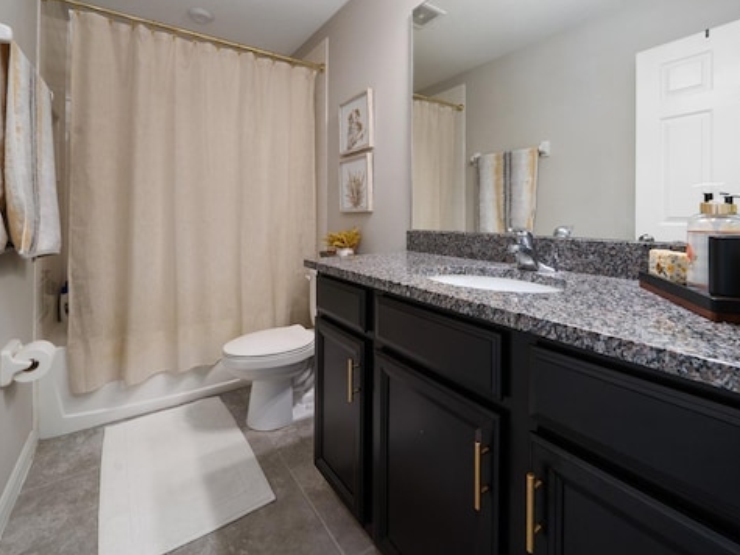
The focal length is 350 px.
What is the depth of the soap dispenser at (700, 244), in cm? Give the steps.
Edge pixels: (709, 188), (694, 286)
Actual size ≈ 19.6 cm
Apparent size = √((709 − 694)² + (286 − 188)²) = 99 px
Depth = focal length × actual size / apparent size = 350 × 19.6 / 99 = 69.3 cm
